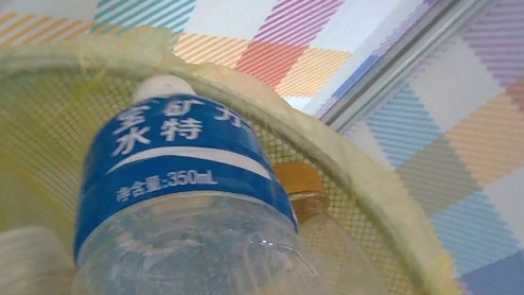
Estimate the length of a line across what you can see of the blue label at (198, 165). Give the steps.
Physical span ≈ 5.6 cm
Edges: (82, 181), (264, 156)
Span in the image = √((264 − 82)² + (181 − 156)²) = 184 px
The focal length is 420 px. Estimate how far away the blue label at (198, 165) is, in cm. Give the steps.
Distance = focal length × physical span ÷ span in the image = 420 × 5.6 ÷ 184 = 12.8 cm
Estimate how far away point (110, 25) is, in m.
0.358
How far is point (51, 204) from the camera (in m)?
0.223
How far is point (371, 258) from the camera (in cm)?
20.8
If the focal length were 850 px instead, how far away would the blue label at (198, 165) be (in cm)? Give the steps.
Distance = focal length × physical span ÷ span in the image = 850 × 5.6 ÷ 184 = 25.9 cm
